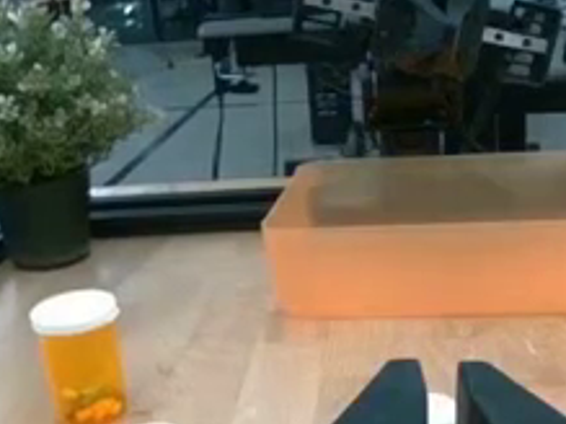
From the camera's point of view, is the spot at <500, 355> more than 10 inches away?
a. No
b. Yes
b
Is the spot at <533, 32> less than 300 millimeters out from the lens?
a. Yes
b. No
b
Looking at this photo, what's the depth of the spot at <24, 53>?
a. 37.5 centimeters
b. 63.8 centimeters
b
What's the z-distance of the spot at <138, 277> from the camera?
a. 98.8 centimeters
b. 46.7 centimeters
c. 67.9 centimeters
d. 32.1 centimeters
c
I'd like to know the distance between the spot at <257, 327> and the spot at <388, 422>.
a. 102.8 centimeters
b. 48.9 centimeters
b
